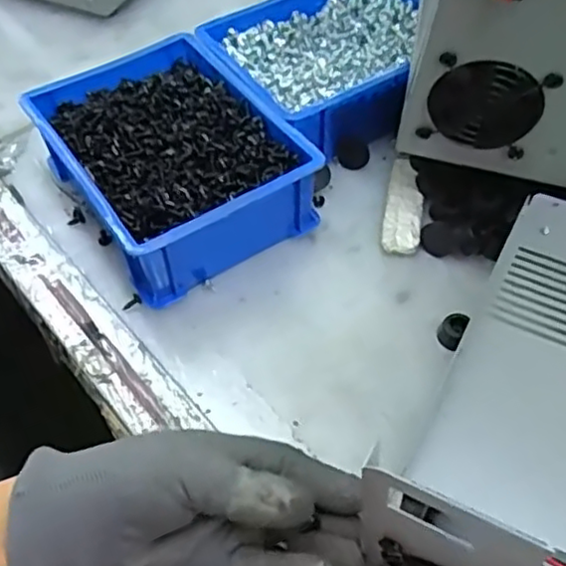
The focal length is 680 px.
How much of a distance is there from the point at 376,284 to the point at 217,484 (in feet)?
0.678

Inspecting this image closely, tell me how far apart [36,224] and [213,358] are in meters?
0.188

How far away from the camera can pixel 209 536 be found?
319mm

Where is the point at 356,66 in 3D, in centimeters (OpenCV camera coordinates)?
(5.9, -17.2, 54.3)

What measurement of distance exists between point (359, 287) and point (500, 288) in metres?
0.093

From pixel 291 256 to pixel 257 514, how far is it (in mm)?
220

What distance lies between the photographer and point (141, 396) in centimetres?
41.6

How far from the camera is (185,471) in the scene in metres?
0.304

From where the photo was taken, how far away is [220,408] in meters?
0.411

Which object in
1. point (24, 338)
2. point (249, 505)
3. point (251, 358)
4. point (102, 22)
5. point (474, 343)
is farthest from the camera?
point (24, 338)

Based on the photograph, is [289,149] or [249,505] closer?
[249,505]

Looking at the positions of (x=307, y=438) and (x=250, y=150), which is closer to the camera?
(x=307, y=438)

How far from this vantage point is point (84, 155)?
1.566 feet

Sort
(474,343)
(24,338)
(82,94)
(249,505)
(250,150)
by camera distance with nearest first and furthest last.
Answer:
(249,505), (474,343), (250,150), (82,94), (24,338)

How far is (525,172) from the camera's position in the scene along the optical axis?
0.448m

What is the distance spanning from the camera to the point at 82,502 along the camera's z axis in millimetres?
296

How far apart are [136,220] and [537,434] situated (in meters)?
0.269

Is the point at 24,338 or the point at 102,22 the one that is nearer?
the point at 102,22

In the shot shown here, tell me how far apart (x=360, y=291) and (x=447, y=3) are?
0.605 ft

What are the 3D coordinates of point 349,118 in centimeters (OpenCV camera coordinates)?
(5.1, -12.5, 52.1)

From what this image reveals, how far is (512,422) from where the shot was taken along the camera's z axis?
36.4 cm

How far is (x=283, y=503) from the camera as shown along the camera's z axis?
11.99 inches

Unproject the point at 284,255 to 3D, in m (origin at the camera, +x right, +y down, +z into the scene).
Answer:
(0.001, -0.020, 0.486)
